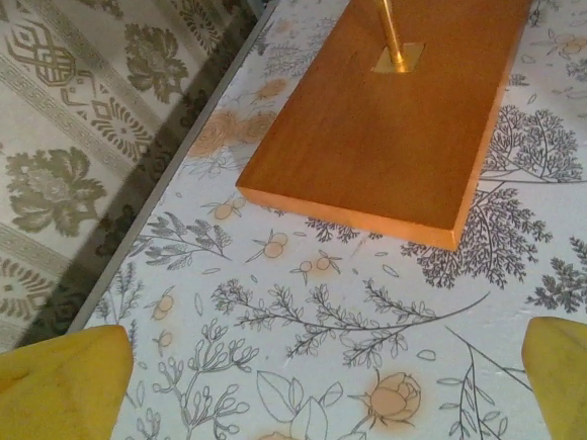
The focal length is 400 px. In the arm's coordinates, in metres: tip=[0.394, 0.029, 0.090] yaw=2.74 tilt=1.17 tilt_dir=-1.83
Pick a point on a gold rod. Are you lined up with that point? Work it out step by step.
Gold rod: at (386, 5)
Going straight down, the gripper lands at: (387, 405)
Error right in the image ≈ 0.034 m
Error up in the image ≈ 0.172 m
Image right, in the arm's axes = (cos(yaw), sin(yaw)) = (cos(2.74), sin(2.74)) = (-0.920, 0.391)
Image up, in the arm's axes = (-sin(yaw), cos(yaw)) = (-0.391, -0.920)
Move = error right · image right + error up · image up = 0.034 · (-0.920, 0.391) + 0.172 · (-0.391, -0.920) = (-0.099, -0.145) m
Goal = tip + move = (0.394, 0.029) + (-0.099, -0.145) = (0.295, -0.116) m
Distance to move = √((-0.099)² + (-0.145)²) = 0.176 m
Lined up (within 0.02 m)? 0.176 ≥ 0.02, so no
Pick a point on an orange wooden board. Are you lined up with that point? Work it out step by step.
Orange wooden board: at (395, 126)
Going straight down, the gripper lands at: (387, 405)
Error right in the image ≈ 0.024 m
Error up in the image ≈ 0.122 m
Image right, in the arm's axes = (cos(yaw), sin(yaw)) = (cos(2.74), sin(2.74)) = (-0.920, 0.391)
Image up, in the arm's axes = (-sin(yaw), cos(yaw)) = (-0.391, -0.920)
Move = error right · image right + error up · image up = 0.024 · (-0.920, 0.391) + 0.122 · (-0.391, -0.920) = (-0.070, -0.103) m
Goal = tip + move = (0.394, 0.029) + (-0.070, -0.103) = (0.324, -0.074) m
Distance to move = √((-0.070)² + (-0.103)²) = 0.125 m
Lined up (within 0.02 m)? 0.125 ≥ 0.02, so no
